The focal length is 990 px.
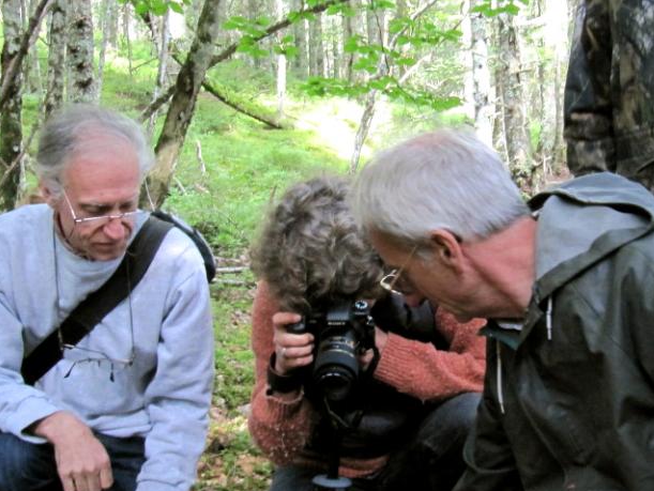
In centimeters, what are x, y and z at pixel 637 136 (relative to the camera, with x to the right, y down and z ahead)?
(101, -35, 313)

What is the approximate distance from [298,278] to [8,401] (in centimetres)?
101

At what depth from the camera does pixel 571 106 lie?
3.31m

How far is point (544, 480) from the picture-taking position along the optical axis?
202cm

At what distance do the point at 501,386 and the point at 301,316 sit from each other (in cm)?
80

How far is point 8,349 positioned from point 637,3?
7.39 feet

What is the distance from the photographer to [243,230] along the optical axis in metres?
11.4

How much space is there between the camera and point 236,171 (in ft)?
52.0

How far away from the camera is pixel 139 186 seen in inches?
121

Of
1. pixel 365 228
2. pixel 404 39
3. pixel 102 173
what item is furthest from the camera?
pixel 404 39

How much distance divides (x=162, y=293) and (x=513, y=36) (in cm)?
904

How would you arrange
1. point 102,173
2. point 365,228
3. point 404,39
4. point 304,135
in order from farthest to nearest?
point 304,135
point 404,39
point 102,173
point 365,228

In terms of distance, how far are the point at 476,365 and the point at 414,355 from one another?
22 cm

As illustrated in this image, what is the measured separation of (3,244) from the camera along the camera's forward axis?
317cm

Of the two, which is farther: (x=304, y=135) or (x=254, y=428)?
(x=304, y=135)

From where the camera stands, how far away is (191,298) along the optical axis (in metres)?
3.13

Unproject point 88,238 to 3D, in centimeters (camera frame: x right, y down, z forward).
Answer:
(-71, -2, 304)

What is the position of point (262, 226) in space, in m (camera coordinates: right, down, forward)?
(-0.18, -0.06, 2.85)

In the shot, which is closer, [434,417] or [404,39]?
[434,417]

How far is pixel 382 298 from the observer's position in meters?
2.94

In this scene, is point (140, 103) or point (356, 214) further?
point (140, 103)

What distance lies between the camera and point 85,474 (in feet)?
9.68

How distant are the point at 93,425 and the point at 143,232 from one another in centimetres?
64
